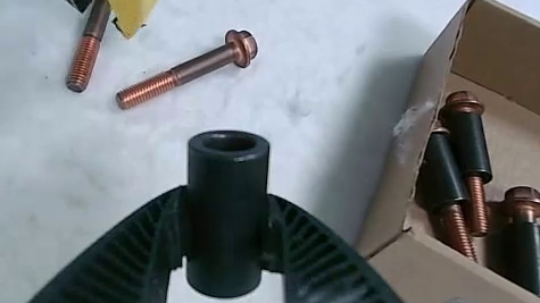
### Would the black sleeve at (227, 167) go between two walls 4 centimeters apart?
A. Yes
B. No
A. Yes

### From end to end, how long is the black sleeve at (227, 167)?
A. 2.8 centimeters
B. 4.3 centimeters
B. 4.3 centimeters

